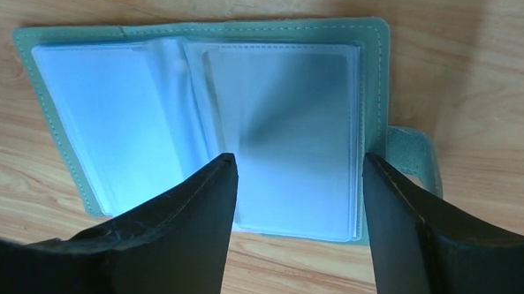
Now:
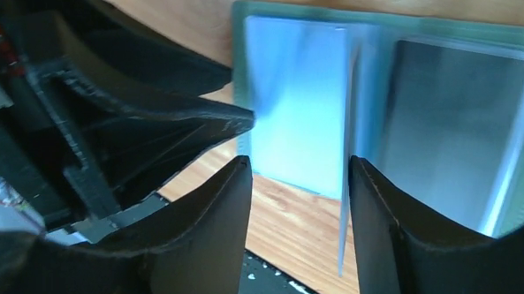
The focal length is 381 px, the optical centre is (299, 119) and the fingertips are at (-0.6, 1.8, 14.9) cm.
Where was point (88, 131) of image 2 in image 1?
out of view
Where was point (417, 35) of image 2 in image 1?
[221, 45]
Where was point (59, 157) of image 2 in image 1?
out of view
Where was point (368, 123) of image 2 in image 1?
[201, 142]
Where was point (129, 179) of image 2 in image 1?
out of view
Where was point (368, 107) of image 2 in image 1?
[196, 126]
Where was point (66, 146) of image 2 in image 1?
out of view
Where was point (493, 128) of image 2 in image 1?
[329, 130]
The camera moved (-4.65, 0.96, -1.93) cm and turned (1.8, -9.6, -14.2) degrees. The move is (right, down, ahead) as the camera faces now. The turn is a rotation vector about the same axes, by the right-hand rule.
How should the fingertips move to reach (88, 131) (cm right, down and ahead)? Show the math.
In image 1: out of view, so can't triangulate
Depth ≈ 13.2 cm
Right of the camera = (x - centre x) · depth / focal length = (88 - 299) · 13.2 / 381 = -7.3 cm
Down from the camera = (y - centre y) · depth / focal length = (131 - 119) · 13.2 / 381 = 0.4 cm
From the fingertips = (right, down, depth) - fingertips = (-7.3, 0.4, 13.2) - (-0.6, 1.8, 14.9) = (-6.7, -1.4, -1.7) cm
Would the fingertips close on that exact spot? no
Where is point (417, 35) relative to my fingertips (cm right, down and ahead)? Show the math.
In image 1: (221, 45)
Lens distortion: small
Without the rotation = (221, 45) rotated by (-1.8, 9.6, 14.2) degrees = (304, 50)
Shift in x = 304 - 417 = -113 px
Pixels from centre = 304 - 299 = 5 px
Depth = (focal length · move right - pixels from centre · move ahead) / shift = (381 · (-4.65) - 5 · (-1.93)) / (-113) = (-1771.65 - (-9.65)) / (-113) = -1762 / (-113) = 15.6 cm
Right of the camera = (x - centre x) · depth / focal length = (417 - 299) · 15.6 / 381 = 4.8 cm
Down from the camera = (y - centre y) · depth / focal length = (35 - 119) · 15.6 / 381 = -3.4 cm
From the fingertips = (right, down, depth) - fingertips = (4.8, -3.4, 15.6) - (-0.6, 1.8, 14.9) = (5.4, -5.2, 0.7) cm
Would the fingertips close on that exact spot? no
